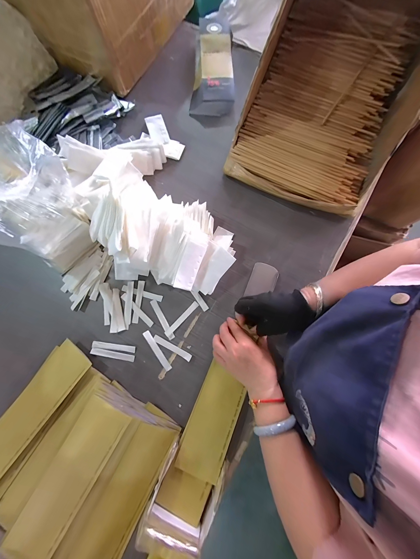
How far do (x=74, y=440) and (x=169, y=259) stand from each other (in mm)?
347

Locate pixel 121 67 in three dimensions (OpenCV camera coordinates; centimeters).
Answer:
(-21.3, -51.2, 50.0)

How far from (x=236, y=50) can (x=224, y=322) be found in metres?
0.734

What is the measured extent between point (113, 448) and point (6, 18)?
0.894m

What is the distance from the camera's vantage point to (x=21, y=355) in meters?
0.458

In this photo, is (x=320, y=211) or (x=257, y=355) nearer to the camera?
(x=257, y=355)

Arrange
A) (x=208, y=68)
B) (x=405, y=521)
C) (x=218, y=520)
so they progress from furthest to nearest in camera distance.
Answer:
1. (x=218, y=520)
2. (x=208, y=68)
3. (x=405, y=521)

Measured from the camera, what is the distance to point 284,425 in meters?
0.302

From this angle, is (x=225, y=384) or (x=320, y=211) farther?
(x=320, y=211)

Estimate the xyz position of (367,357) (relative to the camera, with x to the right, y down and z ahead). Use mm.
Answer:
(166, 82, 218)

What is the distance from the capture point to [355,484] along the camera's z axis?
0.611 feet

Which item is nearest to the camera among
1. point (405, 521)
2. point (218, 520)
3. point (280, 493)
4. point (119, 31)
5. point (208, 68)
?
point (405, 521)

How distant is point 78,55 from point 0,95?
20.6cm

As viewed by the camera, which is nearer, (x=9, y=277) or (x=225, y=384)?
(x=225, y=384)

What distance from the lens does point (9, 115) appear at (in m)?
0.519

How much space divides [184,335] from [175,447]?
7.64 inches

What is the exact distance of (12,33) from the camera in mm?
459

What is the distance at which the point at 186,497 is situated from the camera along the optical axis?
39.7 centimetres

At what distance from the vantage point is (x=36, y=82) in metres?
0.529

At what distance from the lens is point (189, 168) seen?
0.513 meters

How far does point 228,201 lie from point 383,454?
47.6 cm

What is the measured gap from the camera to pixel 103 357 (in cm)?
42.8

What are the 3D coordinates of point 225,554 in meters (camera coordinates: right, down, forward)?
(0.076, 1.400, 1.053)
